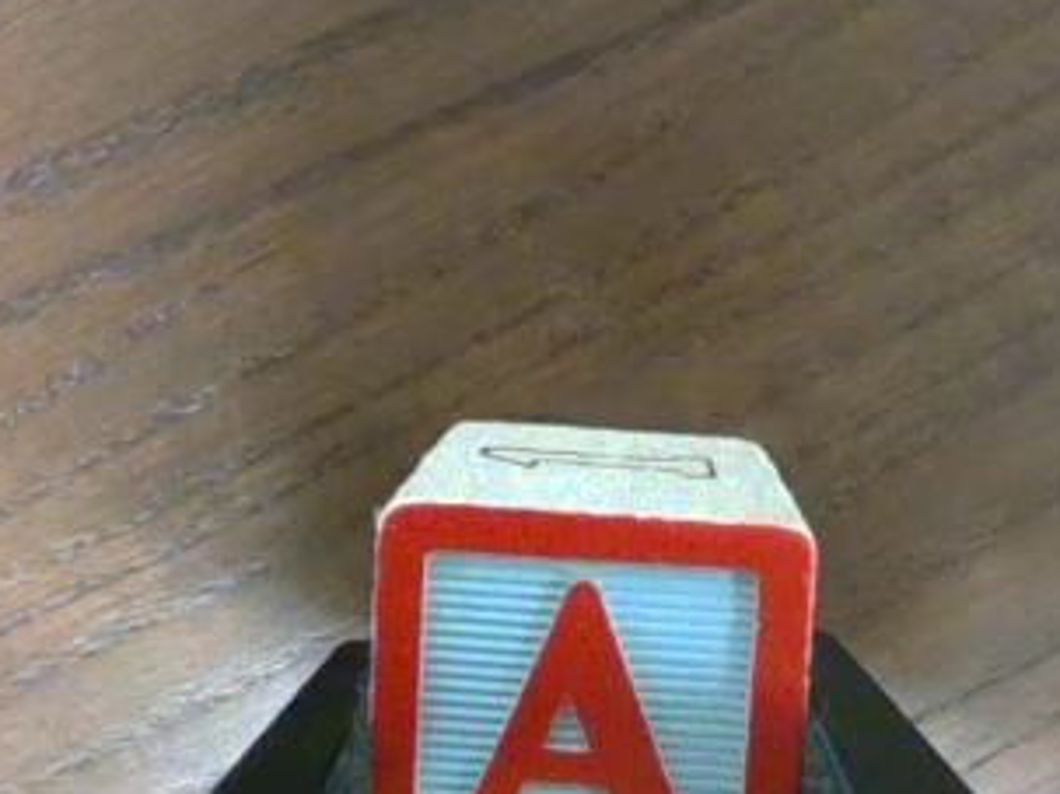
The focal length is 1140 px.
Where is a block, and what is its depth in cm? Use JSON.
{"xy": [596, 557], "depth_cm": 7.7}
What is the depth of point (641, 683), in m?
0.077
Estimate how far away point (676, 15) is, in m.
0.102
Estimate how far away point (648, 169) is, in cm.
10.3
